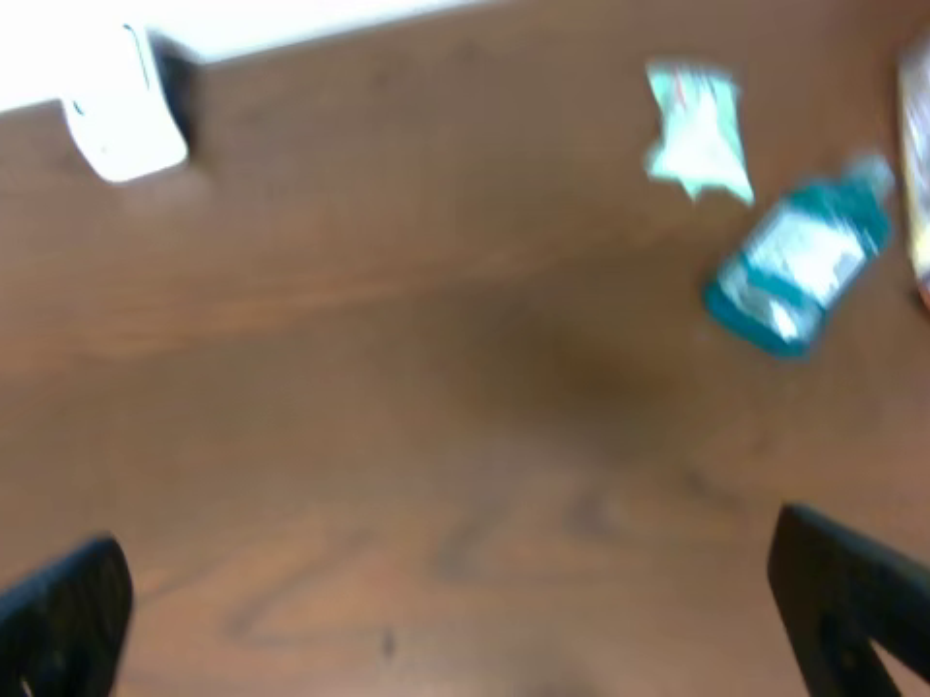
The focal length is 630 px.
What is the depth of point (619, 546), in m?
0.397
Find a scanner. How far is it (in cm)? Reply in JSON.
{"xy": [124, 117], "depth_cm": 54.6}
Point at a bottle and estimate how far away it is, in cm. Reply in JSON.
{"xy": [797, 262], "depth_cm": 43.1}
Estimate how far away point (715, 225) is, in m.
0.496
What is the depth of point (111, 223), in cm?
58.3
